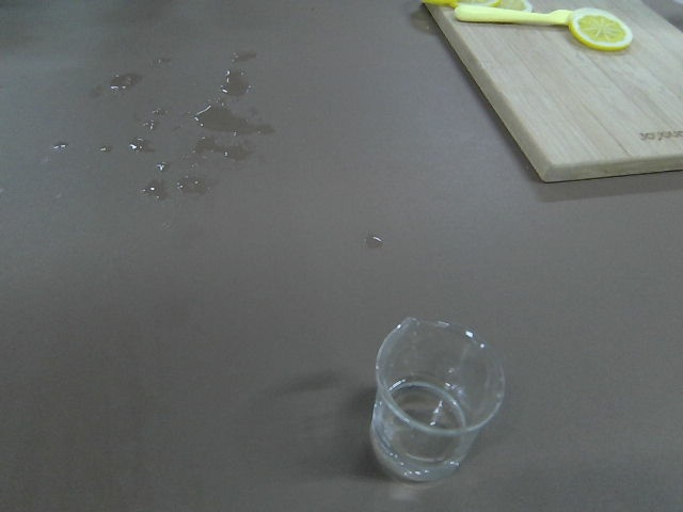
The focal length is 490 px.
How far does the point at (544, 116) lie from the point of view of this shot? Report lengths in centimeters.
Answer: 39.3 cm.
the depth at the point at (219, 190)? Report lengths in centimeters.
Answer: 34.9 cm.
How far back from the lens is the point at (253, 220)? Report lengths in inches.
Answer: 13.0 in.
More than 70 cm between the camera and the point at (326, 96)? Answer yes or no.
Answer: No.
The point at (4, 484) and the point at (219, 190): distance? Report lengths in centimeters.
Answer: 20.8 cm.
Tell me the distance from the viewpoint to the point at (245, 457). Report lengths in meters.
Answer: 0.228 m.
